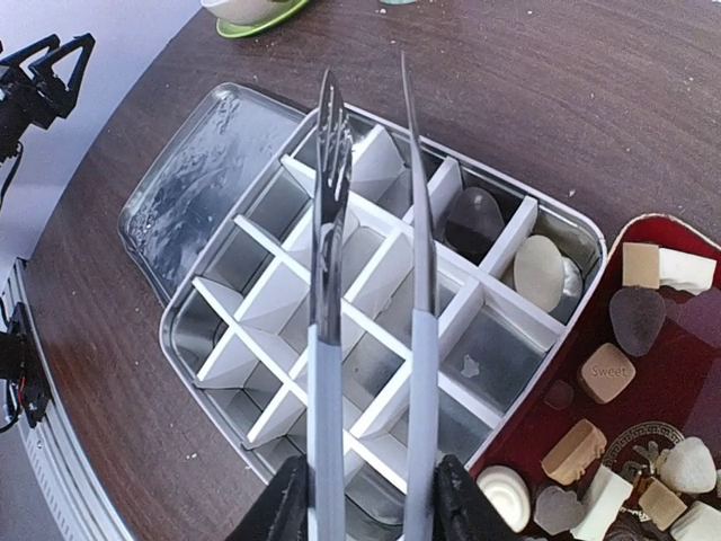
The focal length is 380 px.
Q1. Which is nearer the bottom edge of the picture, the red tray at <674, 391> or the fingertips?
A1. The fingertips

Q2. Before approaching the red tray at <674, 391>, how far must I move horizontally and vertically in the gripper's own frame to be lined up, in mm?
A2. 160 mm right, then 32 mm down

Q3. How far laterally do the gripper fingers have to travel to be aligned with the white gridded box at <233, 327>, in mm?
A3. 72 mm left

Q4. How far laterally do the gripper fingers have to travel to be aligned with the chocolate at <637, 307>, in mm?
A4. 130 mm right

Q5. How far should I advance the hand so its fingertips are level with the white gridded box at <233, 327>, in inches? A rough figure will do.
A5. About 4 in

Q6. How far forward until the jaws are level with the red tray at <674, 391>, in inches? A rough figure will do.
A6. About 2 in

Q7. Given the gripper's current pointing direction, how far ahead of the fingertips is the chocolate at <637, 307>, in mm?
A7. About 71 mm

